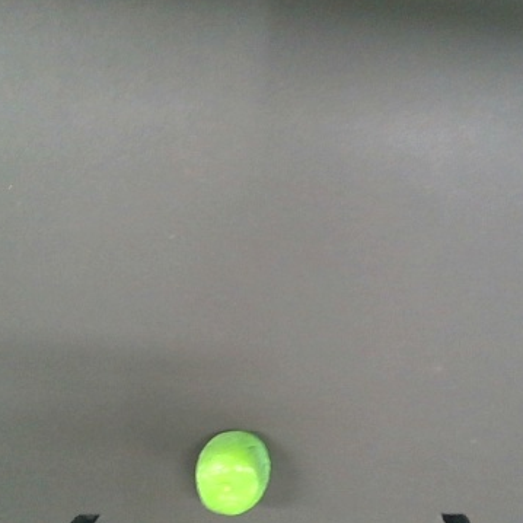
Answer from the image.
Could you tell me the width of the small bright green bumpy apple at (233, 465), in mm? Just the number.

73

